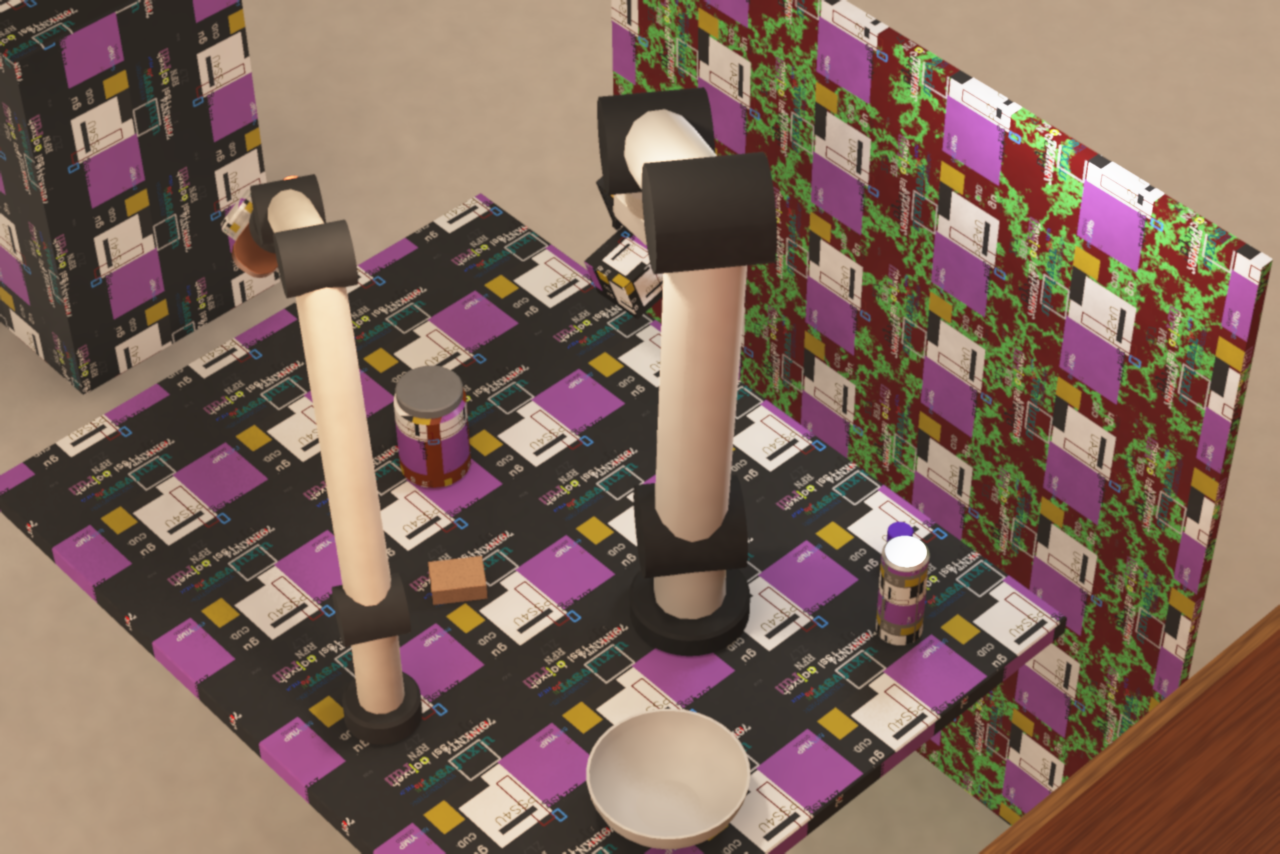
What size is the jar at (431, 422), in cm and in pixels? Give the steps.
Actual size ≈ 14.8 cm
Edge pixels: (427, 366), (436, 487)
Size in the image = √((436 − 427)² + (487 − 366)²) = 121 px
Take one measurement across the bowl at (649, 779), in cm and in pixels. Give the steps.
Actual size ≈ 17.4 cm
Edge pixels: (587, 779), (749, 779)
Size in the image = 749 − 587 = 162 px
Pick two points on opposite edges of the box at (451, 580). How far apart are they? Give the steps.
Actual size ≈ 6.1 cm
Edge pixels: (431, 583), (484, 577)
Size in the image = √((484 − 431)² + (583 − 577)²) = 53 px
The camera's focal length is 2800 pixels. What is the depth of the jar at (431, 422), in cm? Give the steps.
Distance from the camera = focal length × actual size ÷ size in the image = 2800 × 14.8 ÷ 121 = 342.5 cm
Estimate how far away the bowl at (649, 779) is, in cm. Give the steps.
Distance from the camera = focal length × actual size ÷ size in the image = 2800 × 17.4 ÷ 162 = 300.7 cm
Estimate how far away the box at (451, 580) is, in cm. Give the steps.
Distance from the camera = focal length × actual size ÷ size in the image = 2800 × 6.1 ÷ 53 = 322.3 cm
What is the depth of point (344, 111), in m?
5.219
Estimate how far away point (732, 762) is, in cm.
302.3
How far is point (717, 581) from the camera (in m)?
3.148
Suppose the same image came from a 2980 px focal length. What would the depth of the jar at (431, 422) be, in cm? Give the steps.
Distance from the camera = focal length × actual size ÷ size in the image = 2980 × 14.8 ÷ 121 = 364.5 cm
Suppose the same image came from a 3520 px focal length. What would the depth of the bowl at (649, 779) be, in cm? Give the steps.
Distance from the camera = focal length × actual size ÷ size in the image = 3520 × 17.4 ÷ 162 = 378.1 cm
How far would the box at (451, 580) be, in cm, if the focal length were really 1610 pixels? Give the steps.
Distance from the camera = focal length × actual size ÷ size in the image = 1610 × 6.1 ÷ 53 = 185.3 cm
